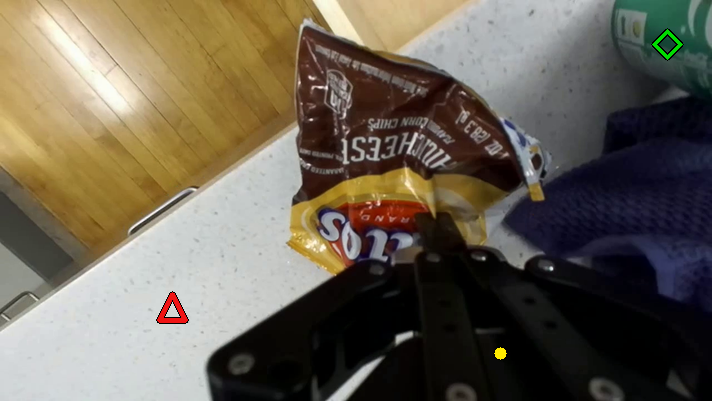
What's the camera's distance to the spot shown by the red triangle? Maybe 27.9 cm.
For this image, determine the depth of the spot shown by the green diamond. About 15.7 cm.
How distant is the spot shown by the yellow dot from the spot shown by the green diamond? My estimate is 14.4 cm.
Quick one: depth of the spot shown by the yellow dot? 9.1 cm, roughly.
